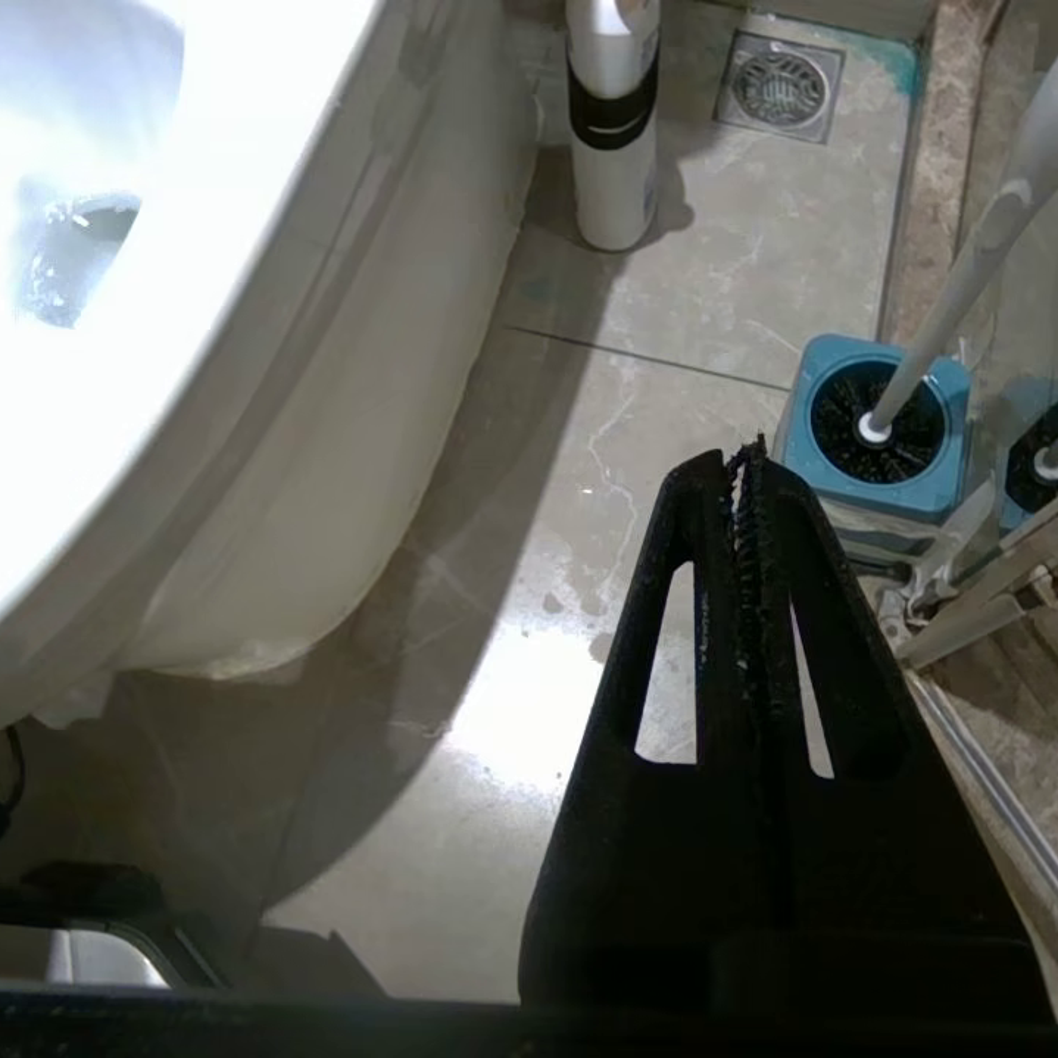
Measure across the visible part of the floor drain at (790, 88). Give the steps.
True span ≈ 9.7 cm
Edges: (726, 74), (835, 98)
Span in the image = √((835 - 726)² + (98 - 74)²) = 112 px
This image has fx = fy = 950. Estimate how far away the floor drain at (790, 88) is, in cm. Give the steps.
Distance = focal length · true span / span in the image = 950 · 9.7 / 112 = 82.3 cm
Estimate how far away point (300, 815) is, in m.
0.640
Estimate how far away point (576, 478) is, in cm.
71.3
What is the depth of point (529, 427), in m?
0.724
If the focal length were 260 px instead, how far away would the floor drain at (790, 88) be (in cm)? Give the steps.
Distance = focal length · true span / span in the image = 260 · 9.7 / 112 = 22.5 cm
